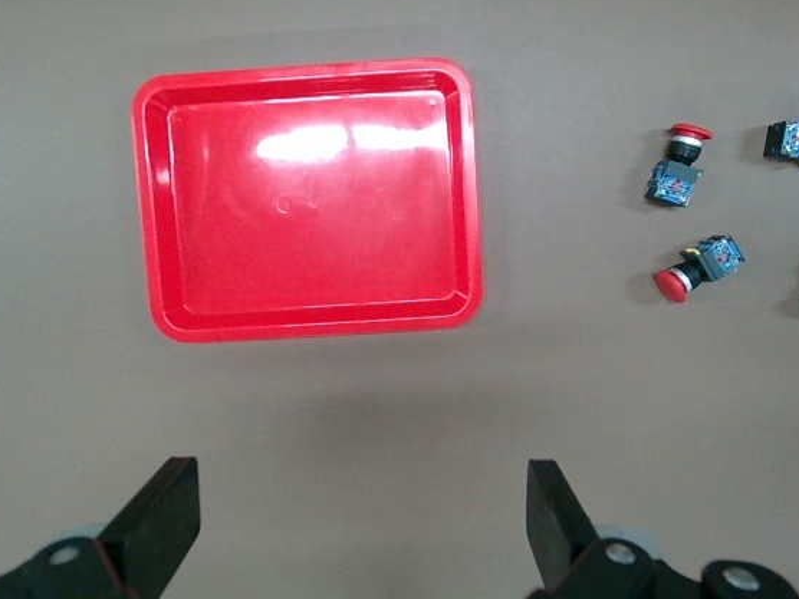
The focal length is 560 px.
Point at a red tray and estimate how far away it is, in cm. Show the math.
Location: (311, 193)
Edges: (141, 211), (475, 190)
Apparent size = sqrt((475 - 141)**2 + (211 - 190)**2) = 335 px
Real size ~ 32.8 cm
Distance from the camera = focal length * real size / apparent size = 560 * 32.8 / 335 = 54.8 cm
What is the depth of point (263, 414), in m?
0.59
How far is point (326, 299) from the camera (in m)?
0.58
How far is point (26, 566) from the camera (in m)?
0.10
